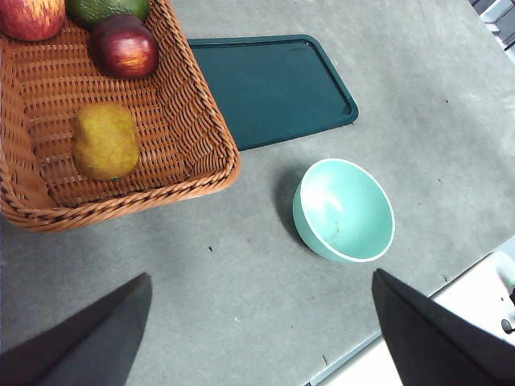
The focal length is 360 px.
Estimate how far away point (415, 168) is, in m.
0.558
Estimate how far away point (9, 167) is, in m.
0.268
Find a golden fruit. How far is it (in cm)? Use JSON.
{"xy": [105, 141], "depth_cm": 30.6}
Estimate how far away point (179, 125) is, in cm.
38.7
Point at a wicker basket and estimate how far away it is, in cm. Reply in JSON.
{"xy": [202, 112], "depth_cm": 36.7}
